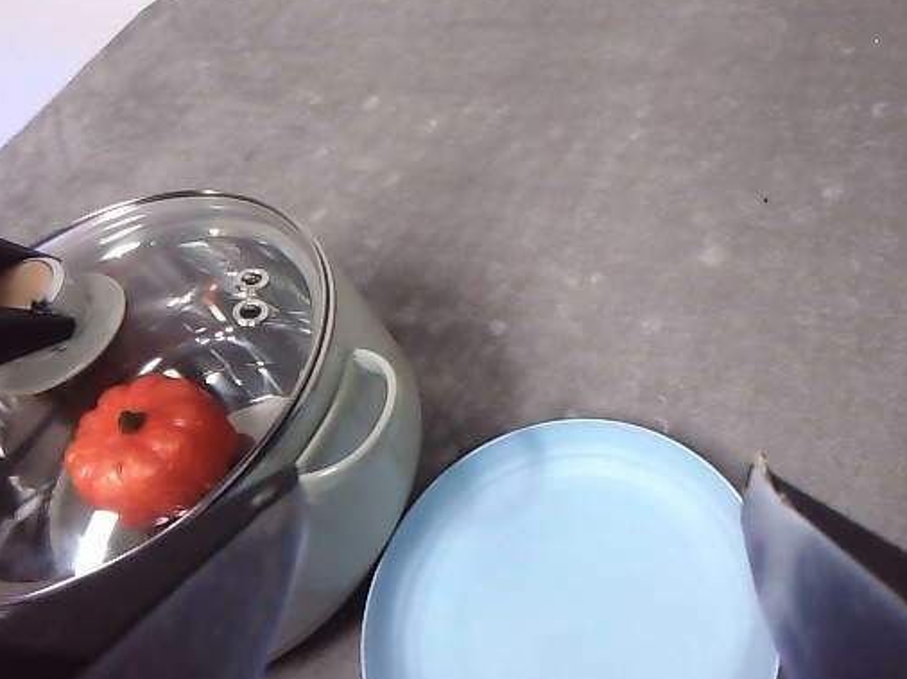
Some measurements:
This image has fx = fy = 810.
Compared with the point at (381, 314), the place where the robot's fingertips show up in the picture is lower.
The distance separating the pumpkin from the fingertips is 33cm.
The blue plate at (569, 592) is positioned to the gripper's right.
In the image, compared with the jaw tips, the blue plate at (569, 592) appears lower.
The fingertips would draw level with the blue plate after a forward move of 21cm.
